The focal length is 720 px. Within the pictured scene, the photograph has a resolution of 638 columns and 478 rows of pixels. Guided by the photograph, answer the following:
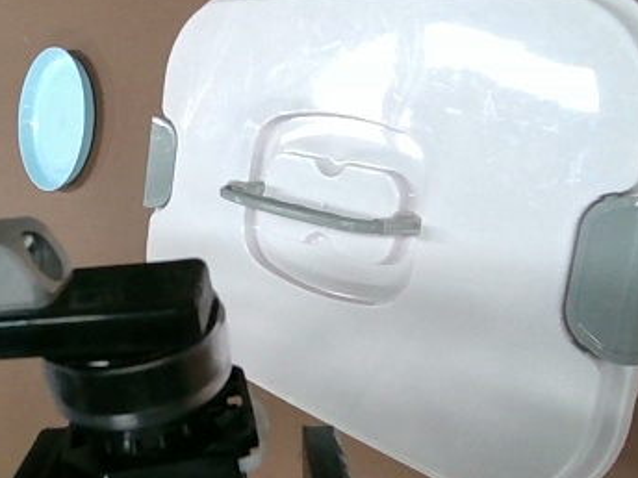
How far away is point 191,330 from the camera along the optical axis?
0.123 meters

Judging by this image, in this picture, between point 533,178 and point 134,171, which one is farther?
point 134,171

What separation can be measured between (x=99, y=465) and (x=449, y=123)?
10.15 inches

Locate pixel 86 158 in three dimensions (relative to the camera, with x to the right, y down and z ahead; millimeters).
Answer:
(-283, -98, 845)

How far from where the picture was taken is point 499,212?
1.092 feet

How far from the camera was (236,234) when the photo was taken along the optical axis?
449mm

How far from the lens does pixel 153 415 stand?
12.5 cm

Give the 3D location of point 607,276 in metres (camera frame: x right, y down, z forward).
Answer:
(0.113, 0.015, 0.299)

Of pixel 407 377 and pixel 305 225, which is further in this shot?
pixel 305 225

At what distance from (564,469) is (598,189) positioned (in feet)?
0.388

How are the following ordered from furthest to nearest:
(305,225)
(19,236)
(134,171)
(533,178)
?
1. (134,171)
2. (305,225)
3. (533,178)
4. (19,236)

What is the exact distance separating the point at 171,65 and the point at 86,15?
0.444 meters

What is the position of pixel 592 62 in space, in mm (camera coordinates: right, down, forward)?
(110, -72, 301)

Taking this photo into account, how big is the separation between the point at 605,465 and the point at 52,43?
2.761 ft

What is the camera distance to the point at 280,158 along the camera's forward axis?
42.5 cm

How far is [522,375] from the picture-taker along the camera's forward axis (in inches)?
12.96

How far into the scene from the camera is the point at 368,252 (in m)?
0.383

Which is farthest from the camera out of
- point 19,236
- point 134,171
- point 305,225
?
point 134,171

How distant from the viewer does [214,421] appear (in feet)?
0.445

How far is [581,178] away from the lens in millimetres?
308

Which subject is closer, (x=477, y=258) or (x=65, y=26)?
(x=477, y=258)

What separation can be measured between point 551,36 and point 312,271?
0.177m

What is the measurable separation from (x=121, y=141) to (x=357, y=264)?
0.503m
